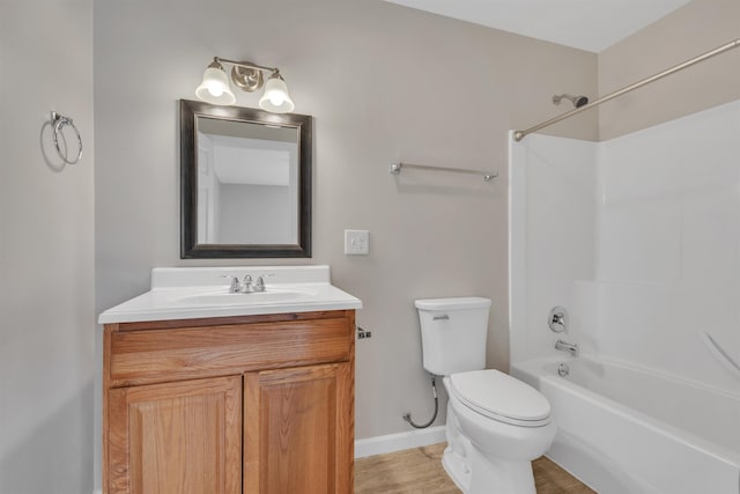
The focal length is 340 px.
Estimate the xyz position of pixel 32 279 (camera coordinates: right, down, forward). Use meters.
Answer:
(-1.00, 0.10, 1.00)

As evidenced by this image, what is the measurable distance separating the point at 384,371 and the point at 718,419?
1537mm

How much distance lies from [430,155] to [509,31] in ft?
3.05

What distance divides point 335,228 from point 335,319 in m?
0.61

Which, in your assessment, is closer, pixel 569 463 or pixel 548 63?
pixel 569 463

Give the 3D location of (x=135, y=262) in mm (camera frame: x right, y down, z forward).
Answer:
(-973, 62, 1400)

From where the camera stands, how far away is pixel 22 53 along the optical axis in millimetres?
944

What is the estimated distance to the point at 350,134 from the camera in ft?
5.47

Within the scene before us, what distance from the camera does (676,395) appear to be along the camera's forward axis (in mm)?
1693

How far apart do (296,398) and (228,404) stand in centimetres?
20

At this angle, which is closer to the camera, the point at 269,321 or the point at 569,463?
the point at 269,321

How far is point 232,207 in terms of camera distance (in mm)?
1519

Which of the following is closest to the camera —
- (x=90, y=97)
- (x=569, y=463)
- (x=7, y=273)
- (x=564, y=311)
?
(x=7, y=273)

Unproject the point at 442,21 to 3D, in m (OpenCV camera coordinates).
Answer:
(0.39, -1.23, 1.84)

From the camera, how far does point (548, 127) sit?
81.0 inches

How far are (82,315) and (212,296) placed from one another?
1.63ft

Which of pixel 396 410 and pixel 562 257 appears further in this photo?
pixel 562 257

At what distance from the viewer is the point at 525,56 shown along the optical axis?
2.02 m

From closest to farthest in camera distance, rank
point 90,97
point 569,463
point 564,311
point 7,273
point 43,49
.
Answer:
1. point 7,273
2. point 43,49
3. point 90,97
4. point 569,463
5. point 564,311

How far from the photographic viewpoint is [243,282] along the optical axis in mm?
1467

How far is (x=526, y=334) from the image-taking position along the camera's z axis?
1.98 meters

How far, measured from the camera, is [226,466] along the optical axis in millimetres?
1010

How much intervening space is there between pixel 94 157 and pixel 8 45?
0.53m
